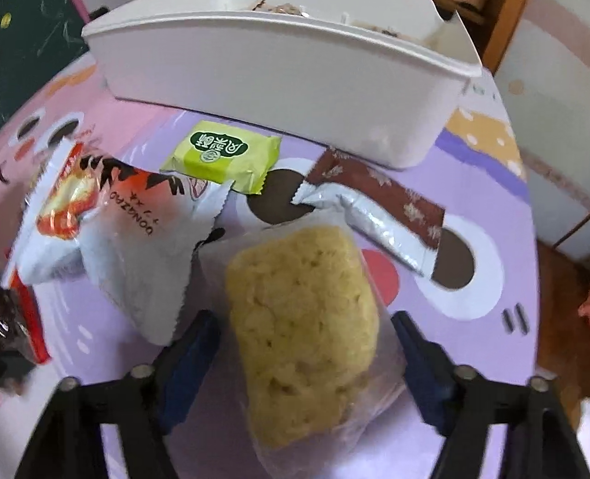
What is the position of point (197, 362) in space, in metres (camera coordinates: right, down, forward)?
(-0.034, 0.043, 0.088)

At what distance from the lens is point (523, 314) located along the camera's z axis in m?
0.124

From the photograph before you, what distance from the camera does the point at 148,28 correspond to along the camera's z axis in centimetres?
12.9

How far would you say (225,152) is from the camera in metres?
0.153

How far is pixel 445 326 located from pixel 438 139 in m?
0.147

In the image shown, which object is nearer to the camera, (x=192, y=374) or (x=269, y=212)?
(x=192, y=374)

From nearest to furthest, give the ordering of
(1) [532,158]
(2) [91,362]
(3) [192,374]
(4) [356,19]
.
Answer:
(3) [192,374], (2) [91,362], (4) [356,19], (1) [532,158]

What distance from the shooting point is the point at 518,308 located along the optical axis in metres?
0.126

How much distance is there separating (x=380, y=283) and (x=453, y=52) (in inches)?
7.15

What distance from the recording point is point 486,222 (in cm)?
15.5

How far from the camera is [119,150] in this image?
0.583ft

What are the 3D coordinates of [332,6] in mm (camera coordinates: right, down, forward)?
(44, -291, 259)

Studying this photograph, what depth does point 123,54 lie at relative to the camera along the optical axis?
155mm

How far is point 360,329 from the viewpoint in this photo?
91mm

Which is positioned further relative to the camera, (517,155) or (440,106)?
(517,155)

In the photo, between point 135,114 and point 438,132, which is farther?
point 135,114

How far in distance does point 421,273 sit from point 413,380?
0.216ft

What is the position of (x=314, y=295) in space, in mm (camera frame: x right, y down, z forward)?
(7, 20, 97)

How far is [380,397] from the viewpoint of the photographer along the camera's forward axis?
84mm

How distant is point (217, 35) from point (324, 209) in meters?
0.118

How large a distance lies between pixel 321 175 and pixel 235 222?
0.054m

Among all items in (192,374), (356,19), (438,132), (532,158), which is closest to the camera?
(192,374)

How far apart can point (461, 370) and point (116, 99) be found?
329mm
